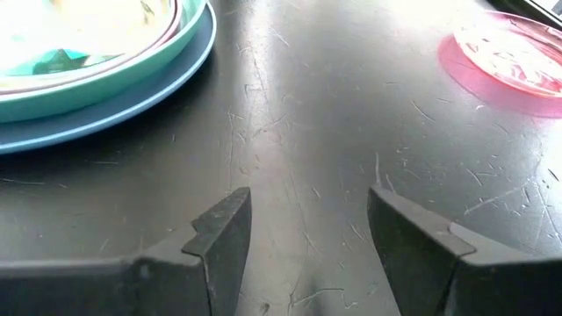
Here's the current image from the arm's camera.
Determine whether the pink plate at pixel (508, 57) is located at a distance greater than 16 cm from the camera.
yes

which of the spot at (248, 273) and the spot at (255, 89) does the camera see from farther away
The spot at (255, 89) sits farther back.

So which is further, the spot at (242, 17) or the spot at (428, 188)?
The spot at (242, 17).

Which object, the spot at (63, 168) or the spot at (389, 265), has more distance to the camera?
I think the spot at (63, 168).

Can you tell if the spot at (433, 166) is more than 50 cm away from the camera?
no

